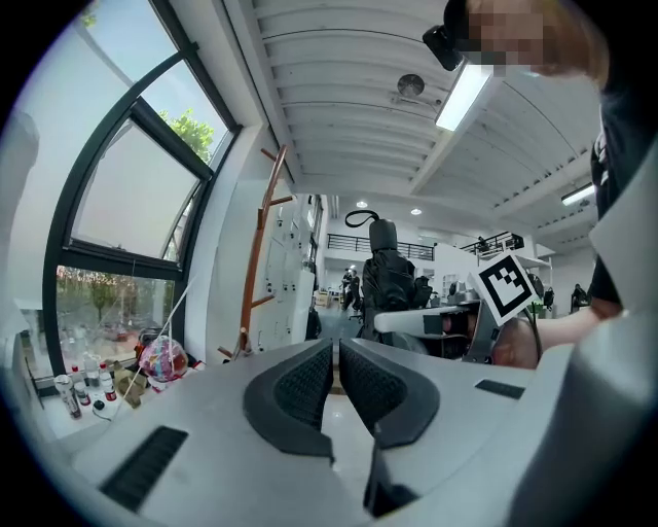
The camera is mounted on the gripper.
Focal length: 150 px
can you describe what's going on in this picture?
it's a wide fisheye view over a pair of dark gripper fingers inside a bright room with a ribbed ceiling. there's a big window on the left with bottles and a colourful ball by it, and a wooden coat stand near the wall. a person is partly visible on the right, close to a black and white square marker.
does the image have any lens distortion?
yes, strong fisheye distortion with dark corners
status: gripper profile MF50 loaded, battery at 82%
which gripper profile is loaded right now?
the loaded gripper profile is MF50.
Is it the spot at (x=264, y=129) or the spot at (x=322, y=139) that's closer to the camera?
the spot at (x=264, y=129)
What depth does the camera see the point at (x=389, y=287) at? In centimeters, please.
18.2 centimetres
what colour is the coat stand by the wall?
reddish brown
